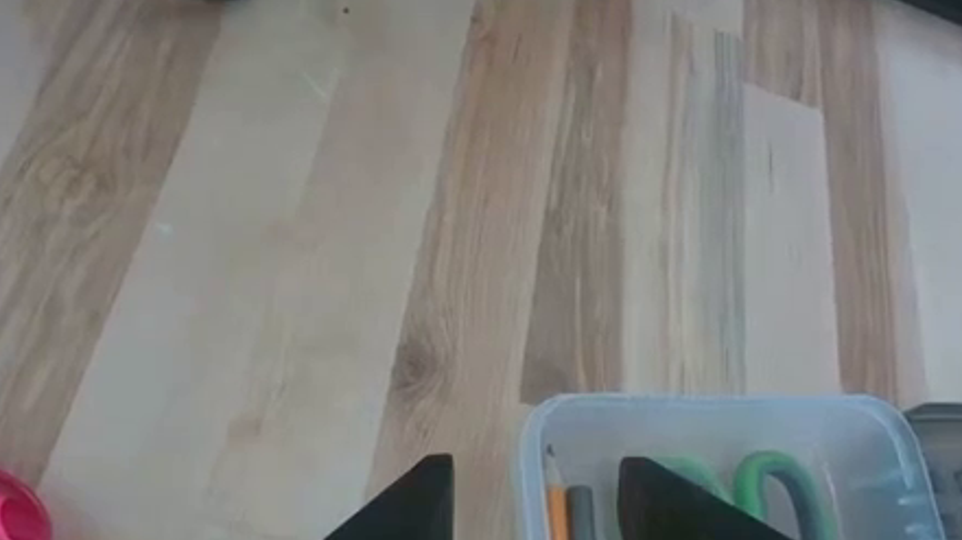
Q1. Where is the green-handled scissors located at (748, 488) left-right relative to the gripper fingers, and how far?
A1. Right 0.080 meters

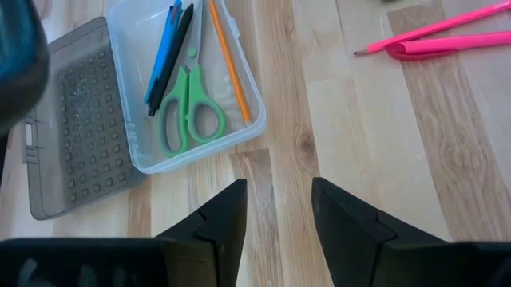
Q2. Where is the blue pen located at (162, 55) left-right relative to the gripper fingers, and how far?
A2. Left 0.116 meters

